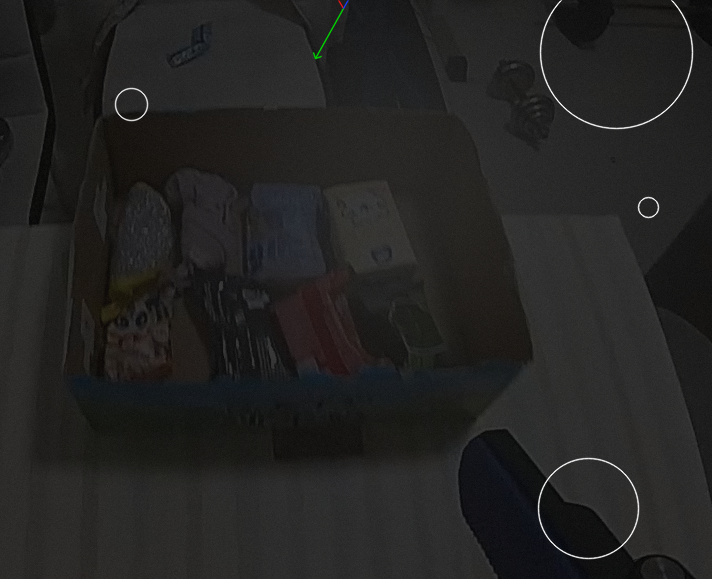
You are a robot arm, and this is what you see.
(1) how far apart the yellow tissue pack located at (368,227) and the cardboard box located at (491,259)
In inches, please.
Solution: Looks like 4.5 in.
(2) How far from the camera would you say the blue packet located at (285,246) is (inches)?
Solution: 22.3 in, roughly.
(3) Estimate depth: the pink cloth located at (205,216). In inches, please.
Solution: The depth is 22.0 in.
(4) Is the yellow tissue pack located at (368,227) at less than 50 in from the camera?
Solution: Yep.
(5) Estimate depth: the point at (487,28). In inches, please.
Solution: I'd say 82.7 in.
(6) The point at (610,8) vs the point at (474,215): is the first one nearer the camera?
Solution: Nope.
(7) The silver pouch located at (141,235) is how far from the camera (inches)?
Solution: Depth: 21.6 in.
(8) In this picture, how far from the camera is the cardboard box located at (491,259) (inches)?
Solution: Maybe 21.2 in.
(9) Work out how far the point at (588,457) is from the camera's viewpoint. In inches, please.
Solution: Roughly 22.3 in.
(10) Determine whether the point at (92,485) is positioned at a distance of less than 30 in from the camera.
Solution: Yep.
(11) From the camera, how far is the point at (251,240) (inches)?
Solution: I'd estimate 23.3 in.
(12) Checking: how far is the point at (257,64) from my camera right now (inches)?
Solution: 47.4 in, roughly.
